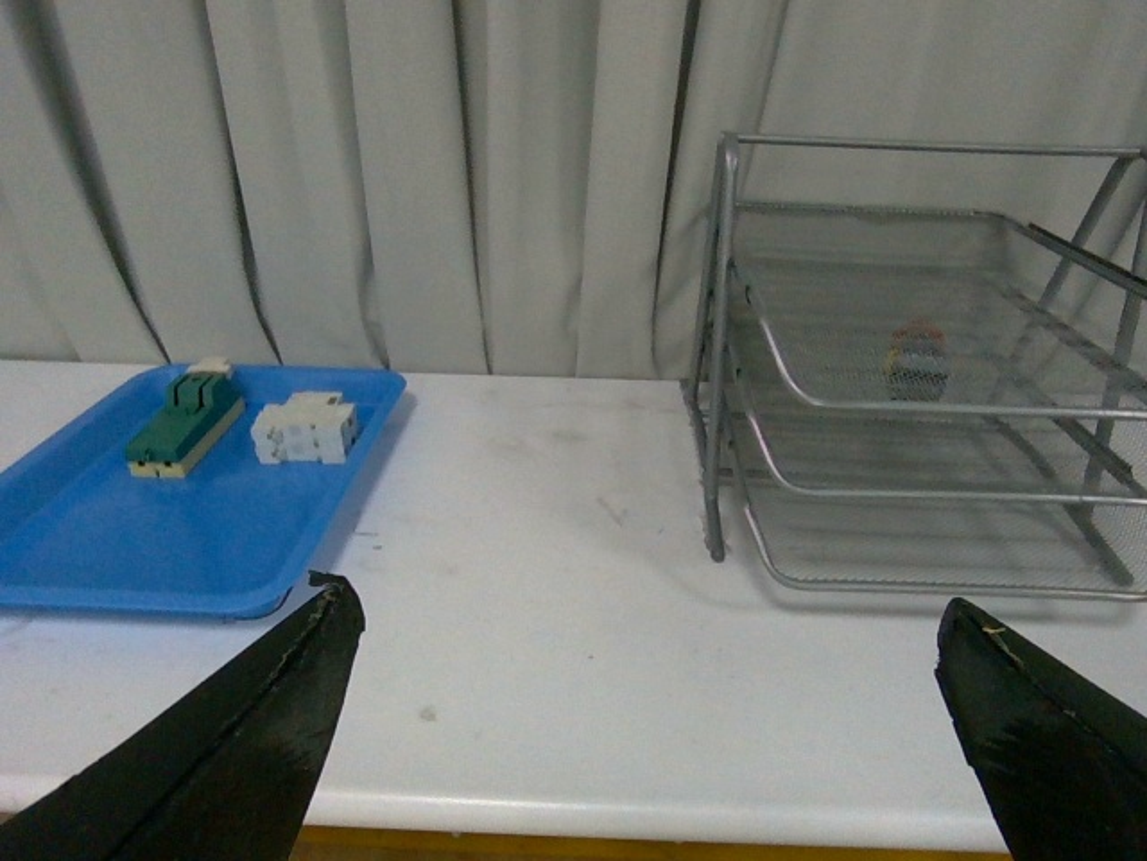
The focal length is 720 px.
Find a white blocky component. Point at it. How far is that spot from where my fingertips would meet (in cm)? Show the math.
Where the fingertips would meet: pixel (635, 592), depth ~ 10.2 cm
White blocky component: pixel (312, 426), depth ~ 58.3 cm
Forward = object depth - fingertip depth = 58.3 - 10.2 = 48.1 cm
Right of the fingertips ~ -22.2 cm
Down from the fingertips ~ -3.4 cm
Total distance = sqrt(forward**2 + right**2 + down**2) = sqrt(48.1**2 + (-22.2)**2 + (-3.4)**2) = 53.1 cm
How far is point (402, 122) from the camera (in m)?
0.596
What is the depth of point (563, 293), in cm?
69.2
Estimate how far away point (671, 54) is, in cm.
56.1
